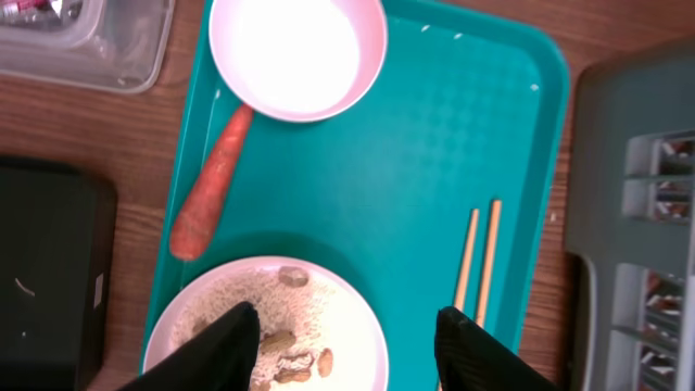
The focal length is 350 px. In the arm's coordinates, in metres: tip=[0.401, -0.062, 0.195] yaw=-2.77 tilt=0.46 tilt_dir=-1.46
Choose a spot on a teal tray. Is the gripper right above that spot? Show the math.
Teal tray: at (361, 185)
Going straight down, the gripper lands at: (316, 233)
Gap right in the image ≈ 0.036 m
Gap up in the image ≈ 0.041 m
Image right, in the arm's axes = (cos(yaw), sin(yaw)) = (cos(-2.77), sin(-2.77)) = (-0.932, -0.363)
Image up, in the arm's axes = (-sin(yaw), cos(yaw)) = (0.363, -0.932)
Move = gap right · image right + gap up · image up = 0.036 · (-0.932, -0.363) + 0.041 · (0.363, -0.932) = (-0.019, -0.051) m
New position = tip + move = (0.401, -0.062) + (-0.019, -0.051) = (0.382, -0.113) m
Length of the move = √((-0.019)² + (-0.051)²) = 0.054 m
Lined up (within 0.02 m)? 0.054 ≥ 0.02, so no
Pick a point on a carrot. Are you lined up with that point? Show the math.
Carrot: at (193, 228)
Going straight down, the gripper lands at: (316, 233)
Gap right in the image ≈ -0.090 m
Gap up in the image ≈ 0.007 m
Image right, in the arm's axes = (cos(yaw), sin(yaw)) = (cos(-2.77), sin(-2.77)) = (-0.932, -0.363)
Image up, in the arm's axes = (-sin(yaw), cos(yaw)) = (0.363, -0.932)
Move = gap right · image right + gap up · image up = -0.090 · (-0.932, -0.363) + 0.007 · (0.363, -0.932) = (0.086, 0.026) m
New position = tip + move = (0.401, -0.062) + (0.086, 0.026) = (0.487, -0.036) m
Length of the move = √(0.086² + 0.026²) = 0.090 m
Lined up (within 0.02 m)? 0.090 ≥ 0.02, so no
